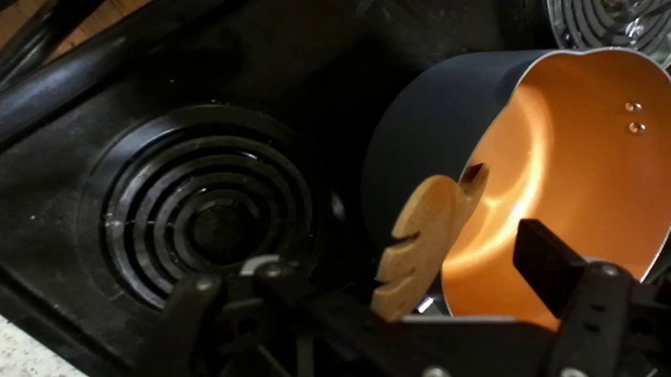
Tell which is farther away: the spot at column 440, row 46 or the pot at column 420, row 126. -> The spot at column 440, row 46.
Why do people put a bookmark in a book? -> So they can find the page where they stopped reading.
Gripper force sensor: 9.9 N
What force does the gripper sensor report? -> 9.9 N
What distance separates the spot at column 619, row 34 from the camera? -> 39.1 centimetres.
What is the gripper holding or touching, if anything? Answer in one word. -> Utensil
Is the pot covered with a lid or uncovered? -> Uncovered, no lid
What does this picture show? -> A robot gripper with a wooden utensil is above a black coil-burner stove, next to a dark pot with a copper-coloured inside.
